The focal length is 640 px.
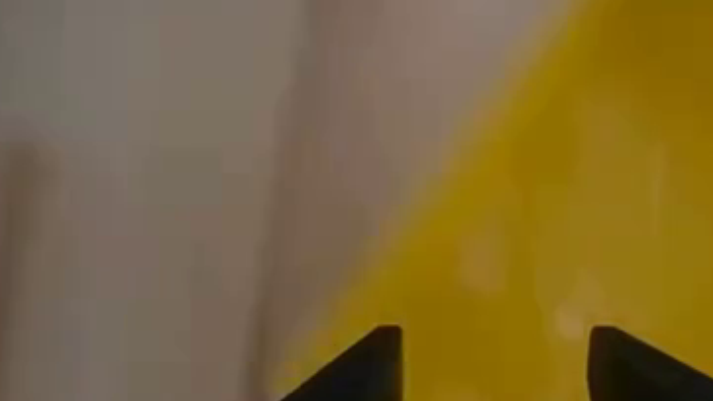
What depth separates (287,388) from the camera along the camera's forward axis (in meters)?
0.21

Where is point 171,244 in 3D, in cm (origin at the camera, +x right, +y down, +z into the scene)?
(-5.9, 1.5, 21.7)

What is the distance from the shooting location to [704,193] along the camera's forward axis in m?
0.22

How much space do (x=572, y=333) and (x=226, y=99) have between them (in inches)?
5.65

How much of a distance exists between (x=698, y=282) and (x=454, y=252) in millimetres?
92

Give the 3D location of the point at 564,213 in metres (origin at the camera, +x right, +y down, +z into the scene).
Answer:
(0.075, 0.004, 0.221)

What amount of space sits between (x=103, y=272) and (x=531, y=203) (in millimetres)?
144

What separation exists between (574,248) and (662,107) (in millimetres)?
63

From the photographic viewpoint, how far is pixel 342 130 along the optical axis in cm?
22.3

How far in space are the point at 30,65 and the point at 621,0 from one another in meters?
0.20

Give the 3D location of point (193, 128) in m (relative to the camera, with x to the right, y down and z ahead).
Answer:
(-0.053, -0.023, 0.222)

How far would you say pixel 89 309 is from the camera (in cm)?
21.4

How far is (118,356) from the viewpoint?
21.2 centimetres

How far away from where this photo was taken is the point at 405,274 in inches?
8.54

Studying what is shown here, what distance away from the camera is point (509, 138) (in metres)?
0.22

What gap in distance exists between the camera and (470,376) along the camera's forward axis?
0.699ft

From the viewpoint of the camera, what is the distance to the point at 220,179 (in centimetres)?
22.0

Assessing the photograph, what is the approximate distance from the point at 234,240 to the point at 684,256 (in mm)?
160
